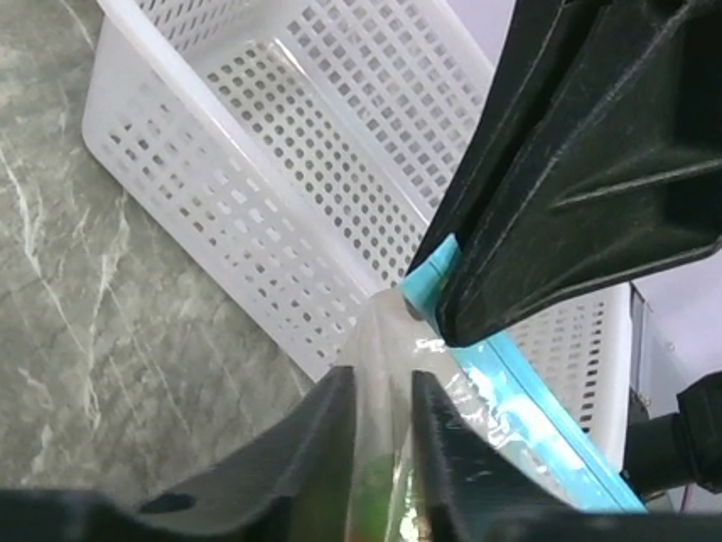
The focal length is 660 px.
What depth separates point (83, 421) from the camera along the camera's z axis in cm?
27.2

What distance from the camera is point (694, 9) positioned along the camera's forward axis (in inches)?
4.94

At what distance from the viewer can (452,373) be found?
0.152 metres

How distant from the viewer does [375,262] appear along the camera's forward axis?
0.446 metres

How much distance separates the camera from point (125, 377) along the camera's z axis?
0.959ft

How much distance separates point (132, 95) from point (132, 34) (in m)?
0.043

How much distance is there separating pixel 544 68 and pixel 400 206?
342 mm

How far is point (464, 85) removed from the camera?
0.442 meters

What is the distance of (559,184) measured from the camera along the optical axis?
0.136 meters

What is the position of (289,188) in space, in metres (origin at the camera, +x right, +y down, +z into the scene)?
(-0.026, -0.031, 0.252)

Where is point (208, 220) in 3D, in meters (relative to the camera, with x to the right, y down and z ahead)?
(-0.068, -0.022, 0.303)

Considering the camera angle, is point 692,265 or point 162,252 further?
point 692,265

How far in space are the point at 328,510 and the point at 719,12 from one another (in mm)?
127

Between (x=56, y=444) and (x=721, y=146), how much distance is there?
25.0 cm

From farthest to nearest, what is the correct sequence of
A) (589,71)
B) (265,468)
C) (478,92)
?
(478,92) > (589,71) > (265,468)

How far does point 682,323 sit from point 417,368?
30.68 inches

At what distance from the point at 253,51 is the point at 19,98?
166 millimetres

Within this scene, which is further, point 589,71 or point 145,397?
point 145,397

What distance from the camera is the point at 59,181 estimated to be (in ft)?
1.023

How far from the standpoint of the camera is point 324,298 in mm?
288

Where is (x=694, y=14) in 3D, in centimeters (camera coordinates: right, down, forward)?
(6.6, -5.1, 12.8)

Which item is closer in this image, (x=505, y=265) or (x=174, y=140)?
(x=505, y=265)

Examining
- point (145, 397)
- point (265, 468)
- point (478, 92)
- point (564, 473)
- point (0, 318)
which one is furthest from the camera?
point (478, 92)
